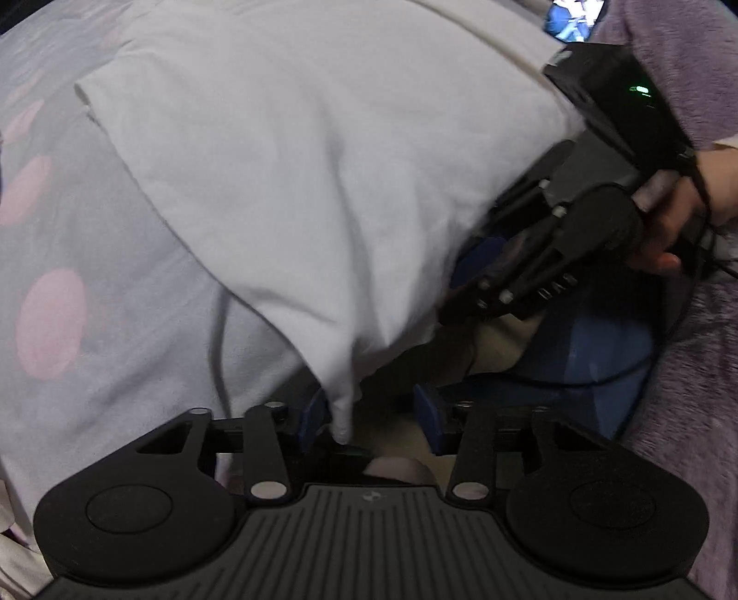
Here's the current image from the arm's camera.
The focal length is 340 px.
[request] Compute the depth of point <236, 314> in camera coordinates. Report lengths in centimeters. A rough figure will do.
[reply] about 17 cm
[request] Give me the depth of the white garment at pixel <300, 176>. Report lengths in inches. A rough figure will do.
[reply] about 8 in
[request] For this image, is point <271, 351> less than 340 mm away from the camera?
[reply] yes
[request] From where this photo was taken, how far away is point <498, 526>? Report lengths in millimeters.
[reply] about 50 mm
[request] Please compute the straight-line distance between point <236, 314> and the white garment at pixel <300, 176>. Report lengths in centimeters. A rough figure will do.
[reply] about 9 cm
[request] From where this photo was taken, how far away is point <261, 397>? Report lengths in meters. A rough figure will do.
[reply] about 0.17 m
